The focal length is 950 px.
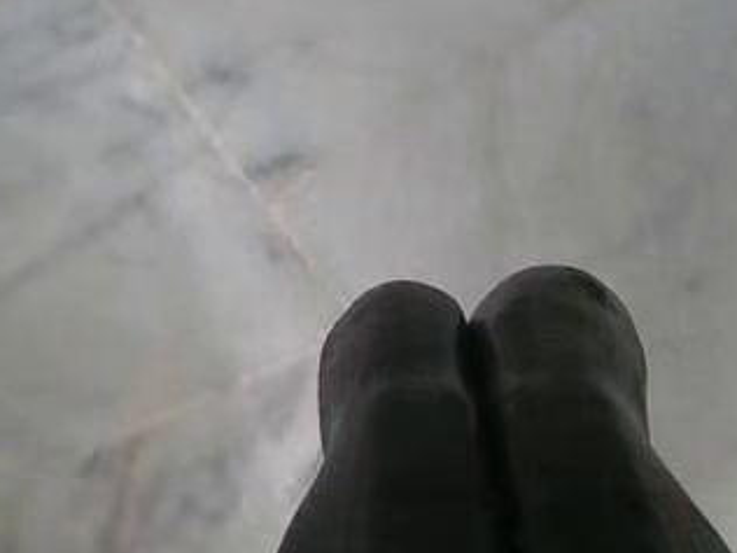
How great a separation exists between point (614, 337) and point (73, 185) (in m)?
0.61

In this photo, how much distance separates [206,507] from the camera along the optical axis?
64.8 cm

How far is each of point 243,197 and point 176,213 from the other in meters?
0.05

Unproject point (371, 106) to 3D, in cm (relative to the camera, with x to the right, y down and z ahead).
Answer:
(0.3, -11.1, 62.2)

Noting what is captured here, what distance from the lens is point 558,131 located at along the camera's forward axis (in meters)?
0.61

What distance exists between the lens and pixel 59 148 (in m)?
0.65

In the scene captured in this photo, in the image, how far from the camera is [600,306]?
0.09m

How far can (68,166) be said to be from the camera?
0.65m

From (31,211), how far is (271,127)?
0.577 ft

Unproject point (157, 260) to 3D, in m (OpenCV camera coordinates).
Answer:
(-0.141, -0.011, 0.645)

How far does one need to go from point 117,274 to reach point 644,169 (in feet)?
1.16

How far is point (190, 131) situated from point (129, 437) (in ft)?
0.69

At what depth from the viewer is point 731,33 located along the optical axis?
1.949 feet

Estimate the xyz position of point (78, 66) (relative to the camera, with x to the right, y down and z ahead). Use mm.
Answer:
(-194, -141, 647)

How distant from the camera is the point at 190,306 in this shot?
64.4 centimetres

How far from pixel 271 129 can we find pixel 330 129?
3.9 centimetres

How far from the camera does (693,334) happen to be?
0.60 metres

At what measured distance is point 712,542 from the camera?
0.213 feet
